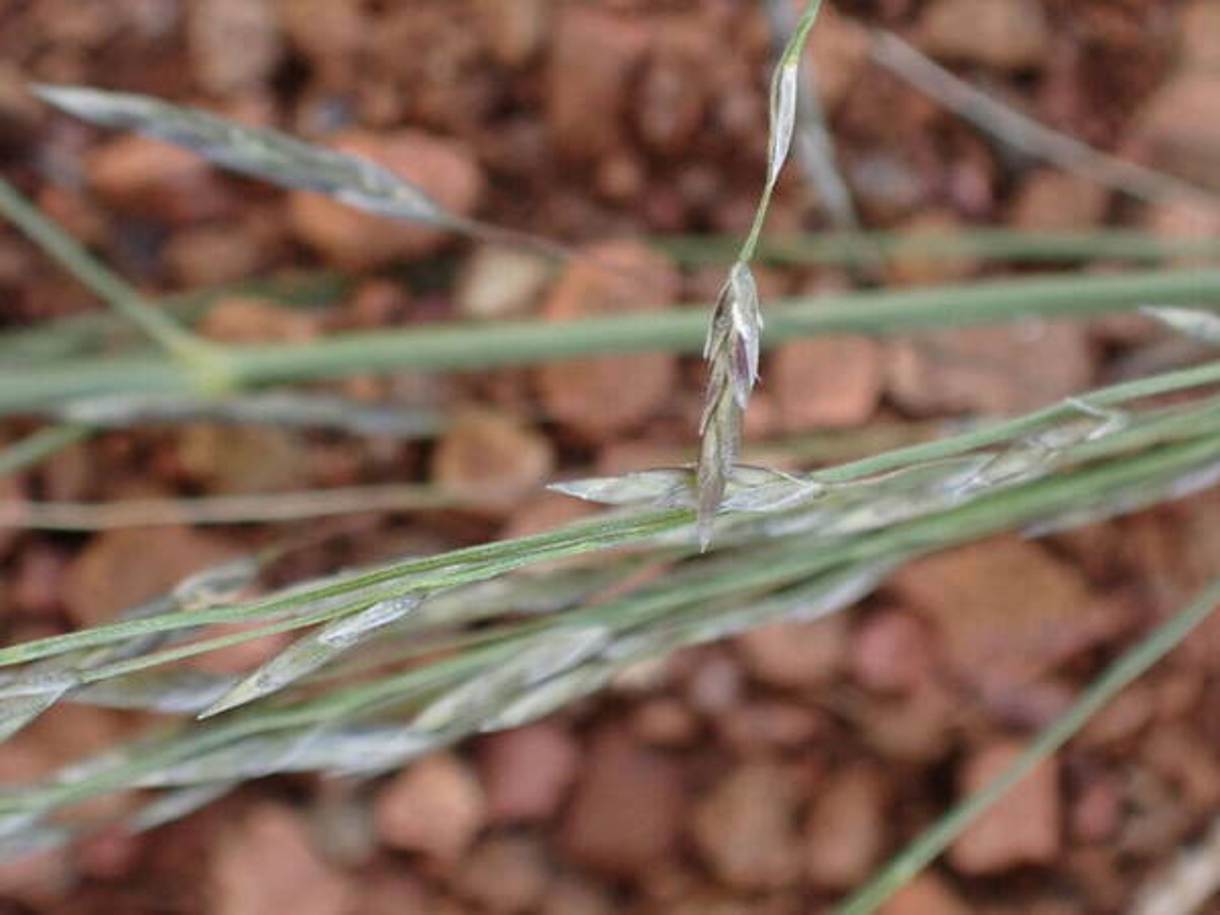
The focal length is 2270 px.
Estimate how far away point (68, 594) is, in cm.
9.7
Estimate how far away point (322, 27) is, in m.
0.101
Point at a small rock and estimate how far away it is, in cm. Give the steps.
Pixel: (1007, 613)
Opposite edges: (891, 582), (1117, 631)
Size in pixels = sqrt((1117 - 891)**2 + (631 - 582)**2) = 231 px
Real size ~ 1.0 cm
Distance = focal length * real size / size in pixels = 2270 * 1.0 / 231 = 9.8 cm
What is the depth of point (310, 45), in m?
0.102
